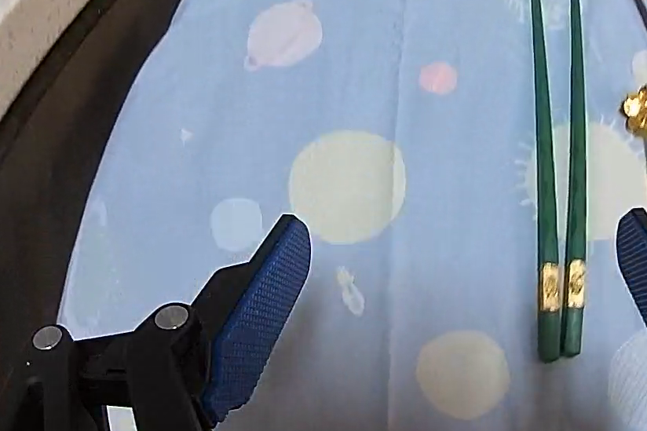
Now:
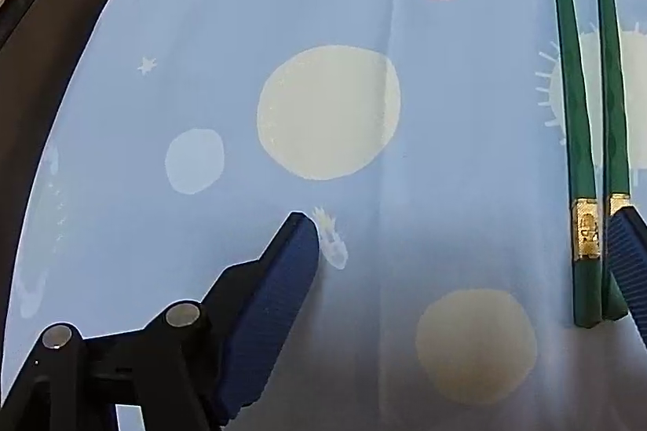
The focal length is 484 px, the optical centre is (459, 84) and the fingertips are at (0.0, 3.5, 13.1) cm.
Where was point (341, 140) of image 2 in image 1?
[357, 212]
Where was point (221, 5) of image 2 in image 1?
[250, 87]
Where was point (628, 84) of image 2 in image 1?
[591, 170]
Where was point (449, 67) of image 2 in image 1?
[445, 154]
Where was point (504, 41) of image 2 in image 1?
[490, 132]
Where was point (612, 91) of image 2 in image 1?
[577, 177]
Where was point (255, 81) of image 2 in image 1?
[284, 159]
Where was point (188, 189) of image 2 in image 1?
[232, 248]
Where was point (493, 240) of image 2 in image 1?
[476, 294]
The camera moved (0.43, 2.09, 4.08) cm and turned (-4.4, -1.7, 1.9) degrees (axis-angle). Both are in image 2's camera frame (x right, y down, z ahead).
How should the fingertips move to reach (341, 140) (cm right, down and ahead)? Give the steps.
Match in image 1: (357, 212)
Lens distortion: small
Corrected for the turn = (357, 212) rotated by (4.4, 1.7, -1.9) degrees = (377, 175)
Parallax in x = 377 − 341 = 36 px
Pixels from centre = 377 − 459 = -82 px
Depth = (focal length × move right − pixels from centre × move ahead) ÷ parallax = (484 × 0.43 − (-82) × 4.08) ÷ 36 = (208.12 − (-334.56)) ÷ 36 = 542.68 ÷ 36 = 15.1 cm
Right of the camera = (x − centre x) × depth ÷ focal length = (341 − 459) × 15.1 ÷ 484 = -3.7 cm
Down from the camera = (y − centre y) × depth ÷ focal length = (140 − 84) × 15.1 ÷ 484 = 1.7 cm
From the fingertips = (right, down, depth) − fingertips = (-3.7, 1.7, 15.1) − (0.0, 3.5, 13.1) = (-3.7, -1.8, 2.0) cm
Between the fingers? no
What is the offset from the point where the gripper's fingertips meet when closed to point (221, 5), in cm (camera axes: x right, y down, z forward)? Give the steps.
Match in image 1: (250, 87)
Lens distortion: too large to triangulate
Depth ≈ 18.8 cm
Right of the camera ≈ -10.2 cm
Down from the camera ≈ -3.4 cm
From the fingertips = (right, down, depth) − fingertips = (-10.2, -3.4, 18.8) − (0.0, 3.5, 13.1) = (-10.2, -6.9, 5.7) cm
Between the fingers? no
